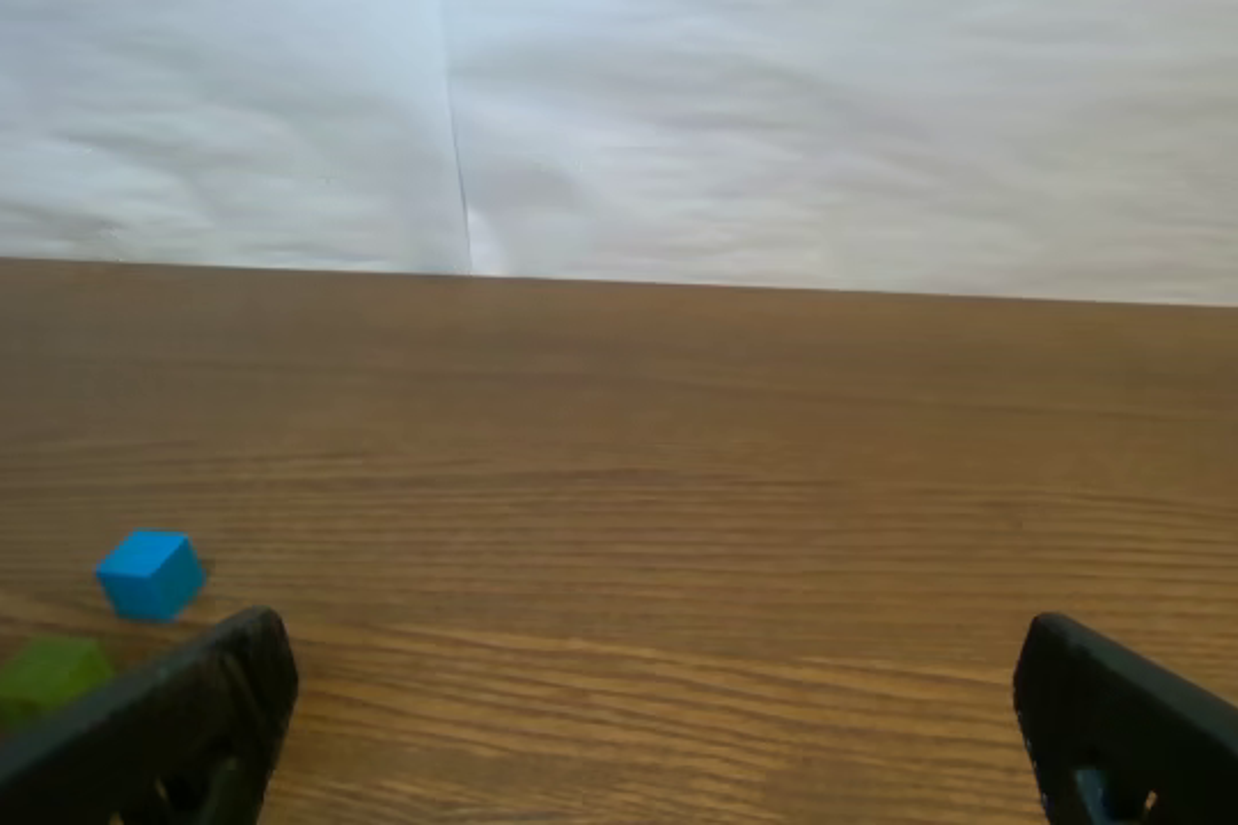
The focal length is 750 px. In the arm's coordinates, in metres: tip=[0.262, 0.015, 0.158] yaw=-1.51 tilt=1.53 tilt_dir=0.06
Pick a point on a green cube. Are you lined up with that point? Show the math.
Green cube: pixel (49, 674)
Going straight down, the gripper lands: below the picture
Error right in the picture ≈ -0.218 m
Error up in the picture ≈ 0.108 m
Picture right, in the arm's axes = (cos(yaw), sin(yaw)) = (cos(-1.51), sin(-1.51)) = (0.061, -0.998)
Picture up, in the arm's axes = (-sin(yaw), cos(yaw)) = (0.998, 0.061)
Move = error right × picture right + error up × picture up = -0.218 × (0.061, -0.998) + 0.108 × (0.998, 0.061) = (0.094, 0.224) m
Target = tip + move = (0.262, 0.015) + (0.094, 0.224) = (0.356, 0.239) m
Distance to move = √(0.094² + 0.224²) = 0.243 m
Lined up (within 0.02 m)? 0.243 ≥ 0.02, so no
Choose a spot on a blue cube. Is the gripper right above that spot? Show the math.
Blue cube: pixel (147, 576)
Going straight down, the gripper lands: below the picture
Error right in the picture ≈ -0.217 m
Error up in the picture ≈ 0.164 m
Picture right, in the arm's axes = (cos(yaw), sin(yaw)) = (cos(-1.51), sin(-1.51)) = (0.061, -0.998)
Picture up, in the arm's axes = (-sin(yaw), cos(yaw)) = (0.998, 0.061)
Move = error right × picture right + error up × picture up = -0.217 × (0.061, -0.998) + 0.164 × (0.998, 0.061) = (0.150, 0.227) m
Target = tip + move = (0.262, 0.015) + (0.150, 0.227) = (0.412, 0.242) m
Distance to move = √(0.150² + 0.227²) = 0.272 m
Lined up (within 0.02 m)? 0.272 ≥ 0.02, so no
